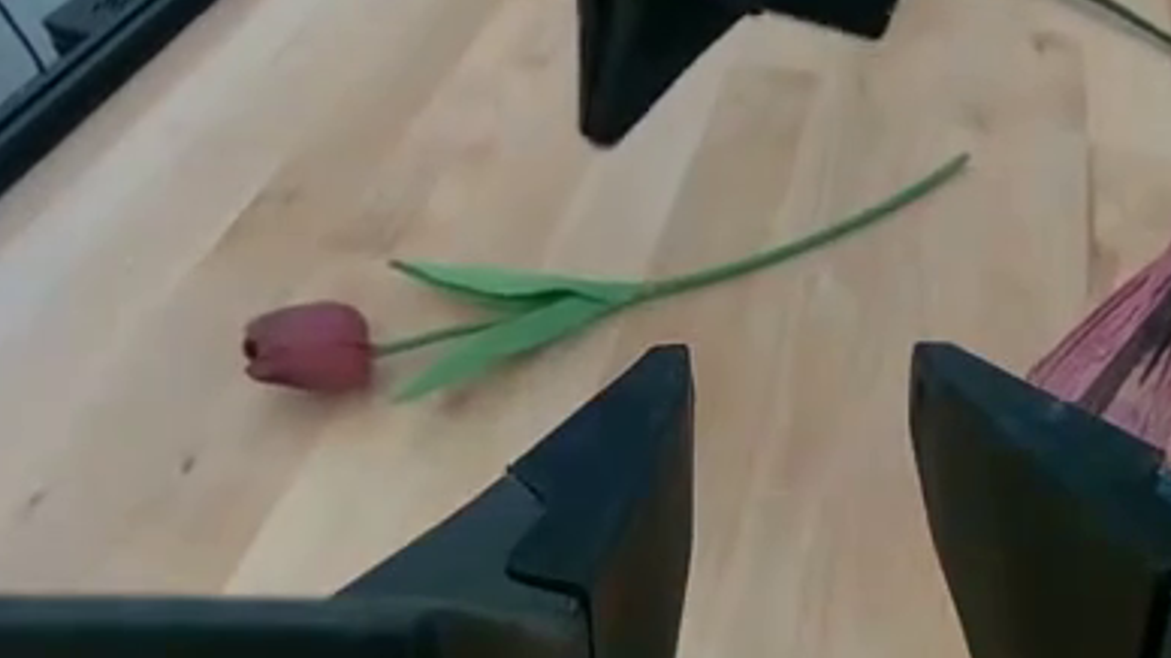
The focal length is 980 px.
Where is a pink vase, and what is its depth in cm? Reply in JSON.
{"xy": [1142, 360], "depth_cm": 31.4}
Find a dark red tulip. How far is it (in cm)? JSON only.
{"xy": [306, 345], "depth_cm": 37.6}
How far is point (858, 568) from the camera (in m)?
0.34
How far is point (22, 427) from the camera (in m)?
0.37
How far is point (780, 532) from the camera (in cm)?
35.3
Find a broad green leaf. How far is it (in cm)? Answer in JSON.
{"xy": [565, 315], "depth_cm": 41.2}
